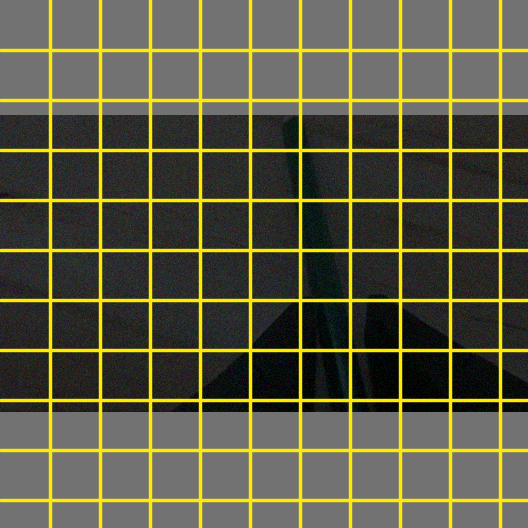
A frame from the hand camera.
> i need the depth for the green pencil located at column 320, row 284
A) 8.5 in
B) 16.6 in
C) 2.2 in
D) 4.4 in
D)
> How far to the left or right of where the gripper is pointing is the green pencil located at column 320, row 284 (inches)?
Left 0.2 in.
